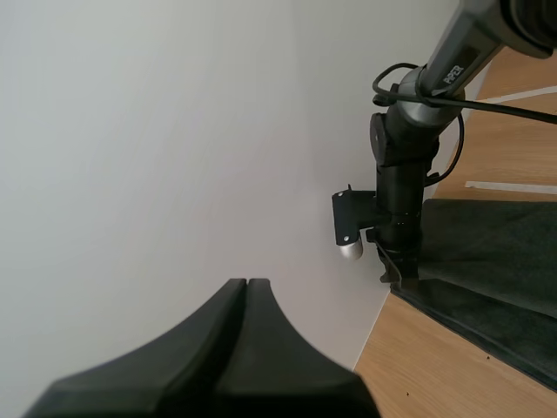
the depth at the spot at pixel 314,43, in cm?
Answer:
About 48.2 centimetres.
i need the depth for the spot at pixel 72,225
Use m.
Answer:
About 0.382 metres.
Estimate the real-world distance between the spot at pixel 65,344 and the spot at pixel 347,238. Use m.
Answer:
About 0.359 metres.
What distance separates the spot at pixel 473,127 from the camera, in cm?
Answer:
About 60.3 centimetres.
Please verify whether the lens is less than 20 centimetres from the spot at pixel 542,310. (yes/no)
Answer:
No.
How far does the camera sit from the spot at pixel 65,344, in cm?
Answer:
About 39.7 centimetres.
